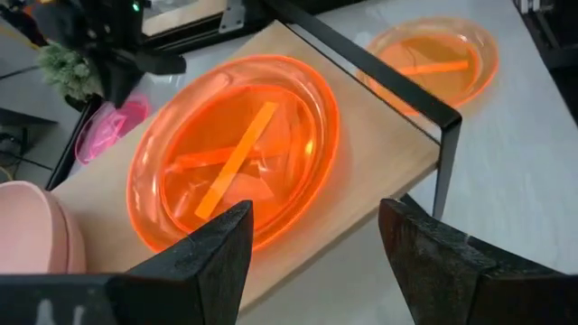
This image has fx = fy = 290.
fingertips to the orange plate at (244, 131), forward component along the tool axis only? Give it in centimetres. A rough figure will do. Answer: Approximately 11 centimetres.
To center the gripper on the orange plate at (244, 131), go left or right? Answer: Pretty sure it's left.
